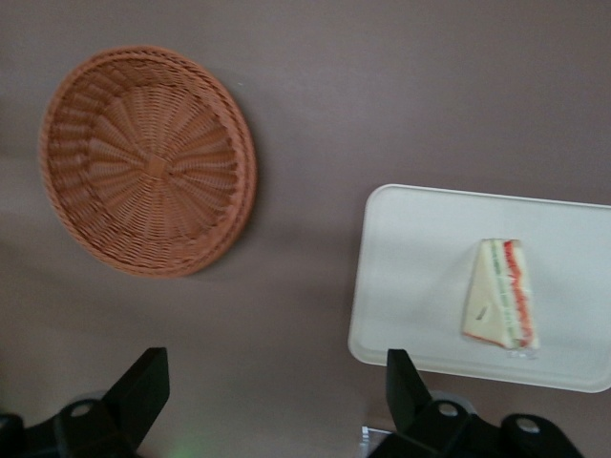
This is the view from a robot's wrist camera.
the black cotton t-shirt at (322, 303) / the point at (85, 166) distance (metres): No black cotton t-shirt in view.
distance camera to the basket at (148, 172) (metres): 0.517
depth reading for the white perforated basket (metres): White perforated basket not found.
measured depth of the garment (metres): No garment visible.
